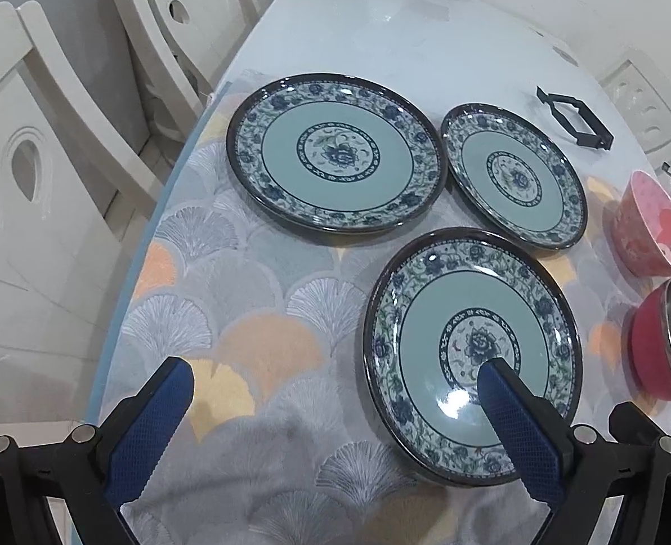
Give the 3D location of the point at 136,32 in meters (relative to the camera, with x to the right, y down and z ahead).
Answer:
(-0.230, -0.274, 0.277)

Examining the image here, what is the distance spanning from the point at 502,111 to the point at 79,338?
1.638 ft

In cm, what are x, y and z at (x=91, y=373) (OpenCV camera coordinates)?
(-24.6, 10.4, 27.5)

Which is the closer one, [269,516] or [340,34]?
[269,516]

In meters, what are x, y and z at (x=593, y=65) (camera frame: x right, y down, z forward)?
(0.771, -0.606, 0.673)

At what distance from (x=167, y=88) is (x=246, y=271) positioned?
1.035 ft

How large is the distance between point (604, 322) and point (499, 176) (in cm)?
17.5

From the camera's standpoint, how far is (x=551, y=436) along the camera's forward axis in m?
0.066

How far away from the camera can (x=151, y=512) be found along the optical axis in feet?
0.454

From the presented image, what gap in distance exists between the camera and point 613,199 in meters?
0.335

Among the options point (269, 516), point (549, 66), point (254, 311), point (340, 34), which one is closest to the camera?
point (269, 516)

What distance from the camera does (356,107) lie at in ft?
0.959

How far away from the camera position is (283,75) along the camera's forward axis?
32.7cm

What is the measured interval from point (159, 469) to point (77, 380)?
0.606 feet

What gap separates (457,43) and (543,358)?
1.663 ft

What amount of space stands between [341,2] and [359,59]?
0.739 feet

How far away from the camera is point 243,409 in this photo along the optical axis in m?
0.177

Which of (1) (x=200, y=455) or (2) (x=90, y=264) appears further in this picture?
(2) (x=90, y=264)

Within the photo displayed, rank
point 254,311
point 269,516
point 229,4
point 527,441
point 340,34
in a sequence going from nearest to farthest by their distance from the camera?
point 527,441 → point 269,516 → point 254,311 → point 340,34 → point 229,4

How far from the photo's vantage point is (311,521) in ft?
0.510

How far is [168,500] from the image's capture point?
144 millimetres

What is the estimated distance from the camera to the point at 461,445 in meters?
0.183

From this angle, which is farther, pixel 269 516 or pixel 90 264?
pixel 90 264
